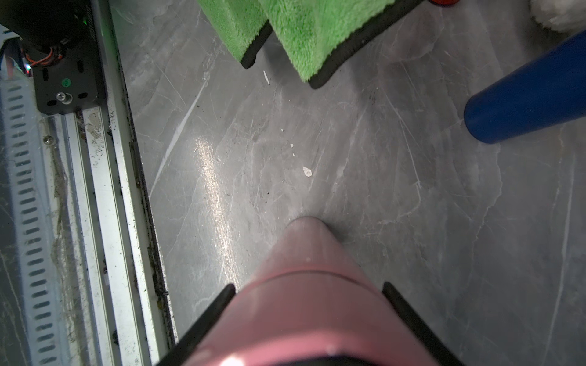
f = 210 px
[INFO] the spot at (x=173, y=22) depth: 10.6 inches
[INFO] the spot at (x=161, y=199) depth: 9.6 inches
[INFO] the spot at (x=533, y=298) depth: 9.6 inches
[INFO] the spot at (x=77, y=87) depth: 9.7 inches
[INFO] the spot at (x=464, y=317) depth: 9.4 inches
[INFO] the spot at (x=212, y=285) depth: 9.3 inches
